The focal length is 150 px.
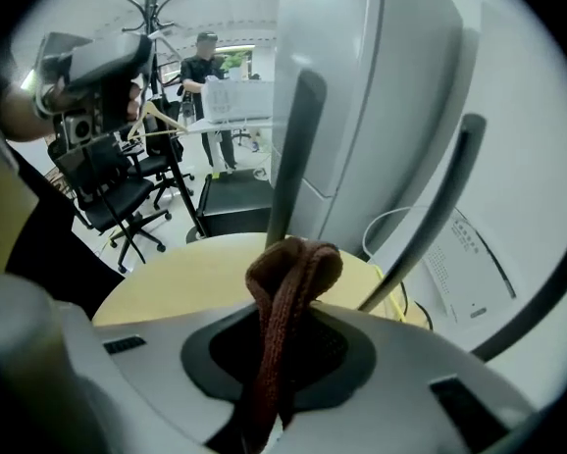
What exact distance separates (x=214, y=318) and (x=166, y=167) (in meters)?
1.588

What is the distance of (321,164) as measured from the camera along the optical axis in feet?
1.247

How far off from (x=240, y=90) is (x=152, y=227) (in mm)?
1351

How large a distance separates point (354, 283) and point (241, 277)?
174 mm

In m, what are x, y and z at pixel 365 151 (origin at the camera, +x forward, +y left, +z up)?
(0.343, -0.222, 0.203)

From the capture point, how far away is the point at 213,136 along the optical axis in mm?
881

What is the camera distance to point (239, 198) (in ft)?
2.321

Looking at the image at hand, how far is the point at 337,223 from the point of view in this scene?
558 millimetres

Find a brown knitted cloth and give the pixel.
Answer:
(295,266)

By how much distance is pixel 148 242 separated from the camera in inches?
39.17

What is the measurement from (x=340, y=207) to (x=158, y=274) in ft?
1.704

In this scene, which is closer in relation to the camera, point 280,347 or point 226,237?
point 280,347

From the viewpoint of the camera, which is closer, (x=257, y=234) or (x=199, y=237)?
(x=257, y=234)

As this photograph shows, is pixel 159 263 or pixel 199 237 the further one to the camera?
pixel 199 237

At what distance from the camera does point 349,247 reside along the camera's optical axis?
32.98 inches

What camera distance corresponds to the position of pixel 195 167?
194.3 cm

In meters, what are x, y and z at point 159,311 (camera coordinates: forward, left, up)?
(0.154, 0.173, -0.120)

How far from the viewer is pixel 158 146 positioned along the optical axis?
120.0 cm
